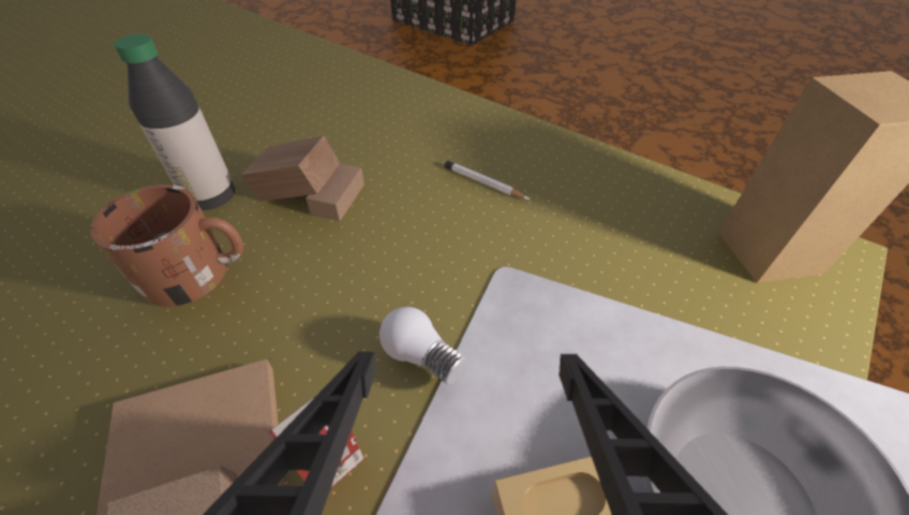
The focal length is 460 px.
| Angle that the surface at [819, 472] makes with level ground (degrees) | 39 deg |
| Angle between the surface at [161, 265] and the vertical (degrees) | 0 deg |
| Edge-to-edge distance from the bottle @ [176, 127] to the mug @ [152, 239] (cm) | 5.4 cm |
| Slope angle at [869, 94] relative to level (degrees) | 0 deg |
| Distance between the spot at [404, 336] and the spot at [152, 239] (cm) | 28.6 cm |
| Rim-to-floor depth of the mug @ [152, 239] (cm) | 7.4 cm |
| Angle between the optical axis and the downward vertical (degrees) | 42 deg |
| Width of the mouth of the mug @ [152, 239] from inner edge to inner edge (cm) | 7.4 cm |
